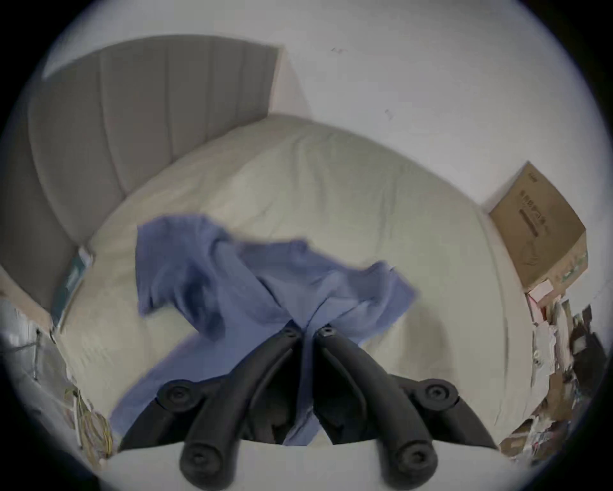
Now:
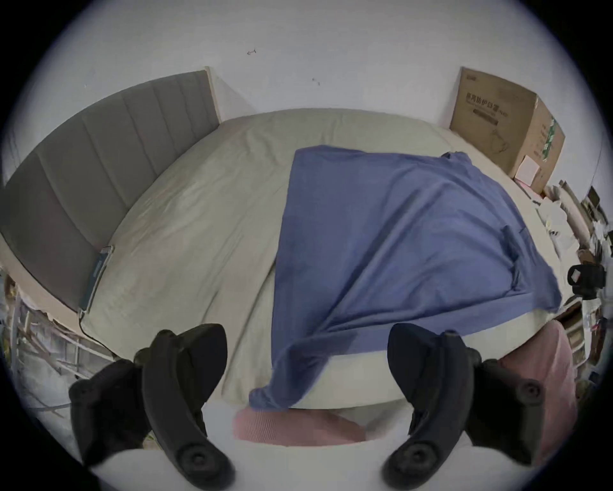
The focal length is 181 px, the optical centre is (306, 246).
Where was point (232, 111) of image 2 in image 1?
[286, 105]
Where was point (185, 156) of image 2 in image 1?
[215, 145]
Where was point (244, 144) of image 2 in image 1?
[292, 166]
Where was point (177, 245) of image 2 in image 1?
[175, 327]
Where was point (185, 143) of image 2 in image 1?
[222, 126]
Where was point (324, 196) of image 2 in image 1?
[377, 322]
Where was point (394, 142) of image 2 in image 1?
[450, 236]
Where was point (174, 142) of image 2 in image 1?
[209, 121]
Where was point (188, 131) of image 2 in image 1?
[230, 113]
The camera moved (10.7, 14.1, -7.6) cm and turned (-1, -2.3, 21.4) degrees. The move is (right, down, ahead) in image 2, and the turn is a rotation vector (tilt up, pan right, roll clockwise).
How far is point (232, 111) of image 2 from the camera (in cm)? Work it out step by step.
Same point in image 1: (286, 105)
Lens distortion: too large to triangulate
Depth ≈ 81.1 cm
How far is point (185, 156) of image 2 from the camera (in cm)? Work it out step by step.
Same point in image 1: (215, 145)
Lens distortion: too large to triangulate
Depth ≈ 51.4 cm
